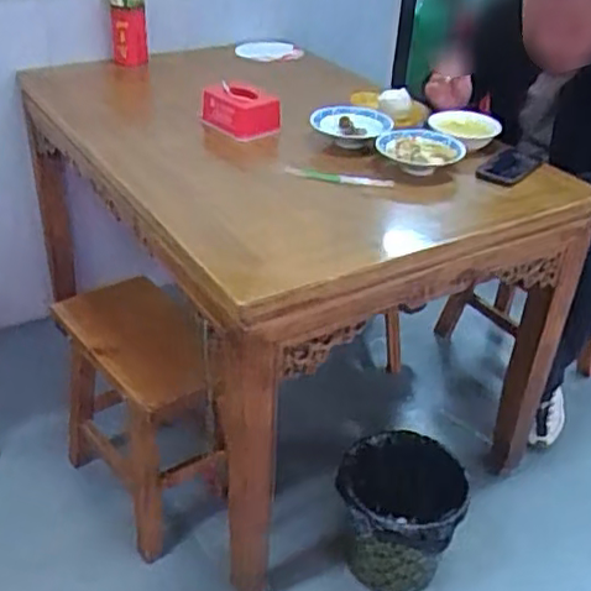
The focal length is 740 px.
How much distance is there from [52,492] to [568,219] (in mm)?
1242

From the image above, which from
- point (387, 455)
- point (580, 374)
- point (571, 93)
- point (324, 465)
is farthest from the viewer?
point (580, 374)

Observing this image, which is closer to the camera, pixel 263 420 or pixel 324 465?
pixel 263 420

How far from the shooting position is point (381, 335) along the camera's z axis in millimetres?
2093

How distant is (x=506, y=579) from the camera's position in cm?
151.5

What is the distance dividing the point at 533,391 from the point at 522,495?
0.245 m

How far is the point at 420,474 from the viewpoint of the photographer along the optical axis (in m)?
1.485

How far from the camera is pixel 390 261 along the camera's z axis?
1.184 metres

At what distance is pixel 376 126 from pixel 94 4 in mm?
687

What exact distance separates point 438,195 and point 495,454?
74.6cm

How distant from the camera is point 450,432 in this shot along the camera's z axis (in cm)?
200.1

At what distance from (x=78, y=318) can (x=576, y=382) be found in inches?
54.74

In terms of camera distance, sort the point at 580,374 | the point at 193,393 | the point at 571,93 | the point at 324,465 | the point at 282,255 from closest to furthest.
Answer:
the point at 282,255 → the point at 193,393 → the point at 324,465 → the point at 571,93 → the point at 580,374

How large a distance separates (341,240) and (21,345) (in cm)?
114.5

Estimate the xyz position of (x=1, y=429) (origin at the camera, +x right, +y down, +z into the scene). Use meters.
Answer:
(-0.700, 0.319, 1.738)

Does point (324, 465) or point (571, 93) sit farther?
point (571, 93)

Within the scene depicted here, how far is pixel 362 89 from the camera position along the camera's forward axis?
1.636 metres

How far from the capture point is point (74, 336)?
144.4 cm

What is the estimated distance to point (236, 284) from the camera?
1083 mm

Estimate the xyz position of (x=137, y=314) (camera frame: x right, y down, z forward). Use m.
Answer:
(-0.318, 0.039, 1.482)

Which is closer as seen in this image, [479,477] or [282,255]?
[282,255]

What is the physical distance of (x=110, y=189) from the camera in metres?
1.381

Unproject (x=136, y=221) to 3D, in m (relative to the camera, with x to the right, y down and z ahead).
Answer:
(-0.278, -0.128, 1.290)
